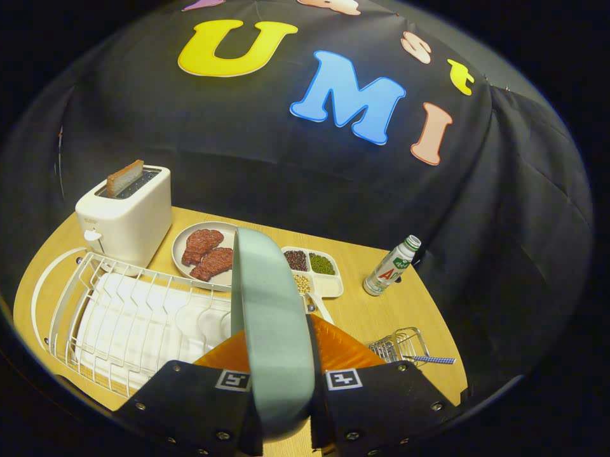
The camera is separated from the spot at [340, 109] by 547 millimetres.
The spot at [446, 271] and the spot at [260, 191] differ in depth, and the closer of them is the spot at [260, 191].
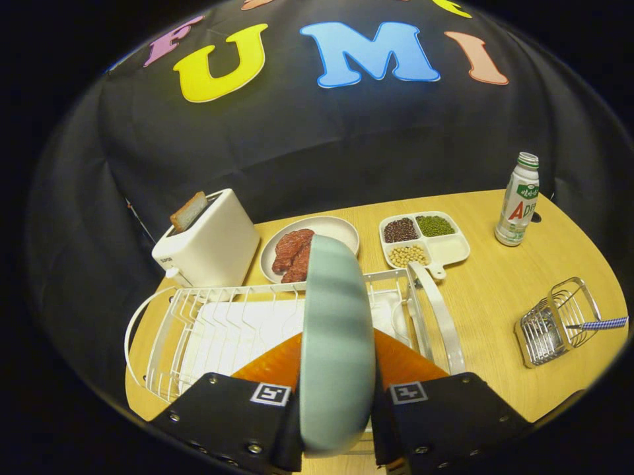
The camera is separated from the spot at [417, 191] by 610 millimetres.
The spot at [490, 304] and the spot at [372, 96] differ in depth, and the closer of them is the spot at [490, 304].
